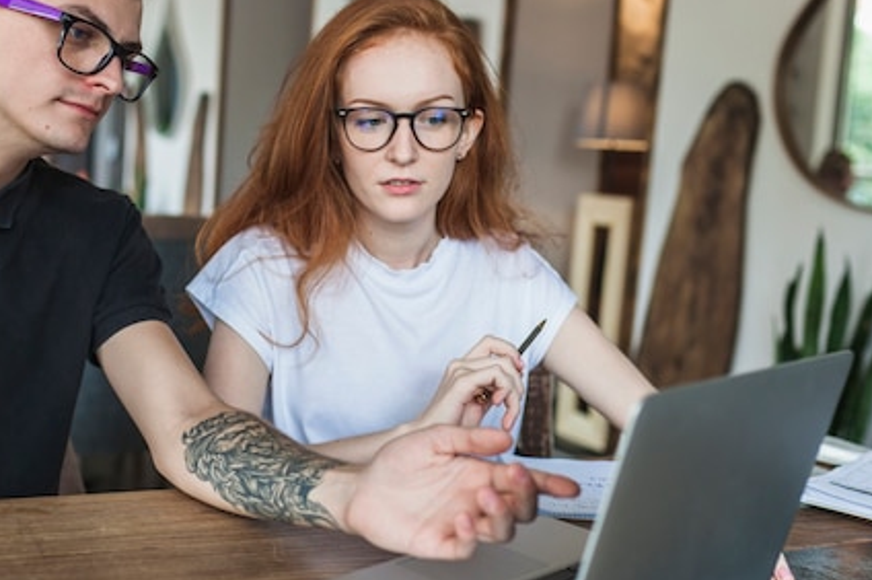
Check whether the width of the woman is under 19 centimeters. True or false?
False.

